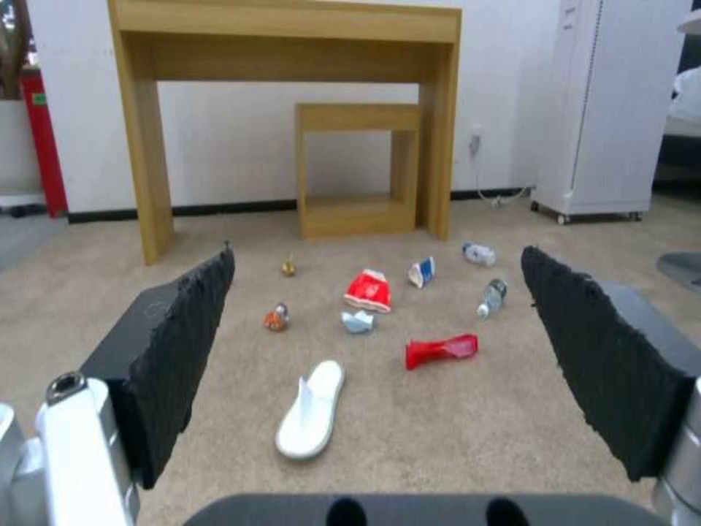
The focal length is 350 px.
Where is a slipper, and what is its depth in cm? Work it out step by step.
Position in the image: (312, 410)
Opposite edges: (292, 459), (335, 361)
Size in the image = sqrt((335 - 292)^2 + (459 - 361)^2) = 107 px
Real size ≈ 23.9 cm
Depth = focal length * real size / size in the image = 350 * 23.9 / 107 = 78.2 cm
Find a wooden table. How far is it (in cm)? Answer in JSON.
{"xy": [285, 60], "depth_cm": 168.1}
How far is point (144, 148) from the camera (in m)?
1.417
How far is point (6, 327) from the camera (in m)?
1.046
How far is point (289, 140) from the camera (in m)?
2.037
